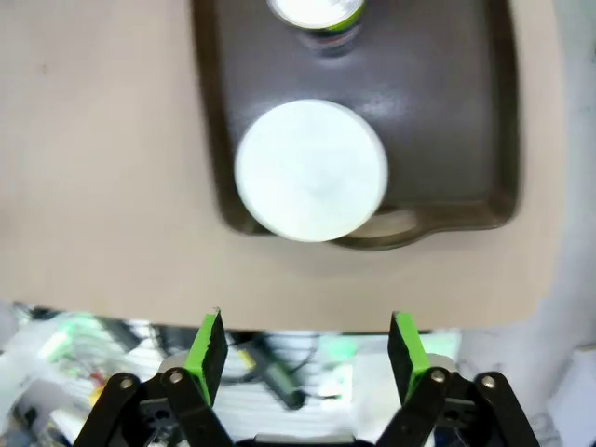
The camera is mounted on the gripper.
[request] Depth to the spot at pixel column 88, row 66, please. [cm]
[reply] 29.4
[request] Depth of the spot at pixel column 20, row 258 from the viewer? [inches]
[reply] 16.5
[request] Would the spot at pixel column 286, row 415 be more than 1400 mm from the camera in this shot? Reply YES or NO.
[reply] NO
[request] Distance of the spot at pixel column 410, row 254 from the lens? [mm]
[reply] 329
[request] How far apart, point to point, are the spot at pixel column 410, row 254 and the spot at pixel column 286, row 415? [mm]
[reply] 521
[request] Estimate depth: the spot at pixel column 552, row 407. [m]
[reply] 1.482
